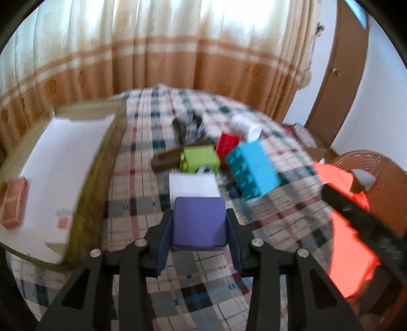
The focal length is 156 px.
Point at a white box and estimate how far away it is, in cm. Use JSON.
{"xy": [193, 185], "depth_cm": 16.4}
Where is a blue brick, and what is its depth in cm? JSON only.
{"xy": [253, 170], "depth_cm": 16.5}
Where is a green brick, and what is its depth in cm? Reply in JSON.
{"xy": [200, 159], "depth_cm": 18.1}
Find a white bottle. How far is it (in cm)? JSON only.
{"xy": [247, 127], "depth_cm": 25.3}
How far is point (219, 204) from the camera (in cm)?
11.4
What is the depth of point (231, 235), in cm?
9.1
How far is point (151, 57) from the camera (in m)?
0.426
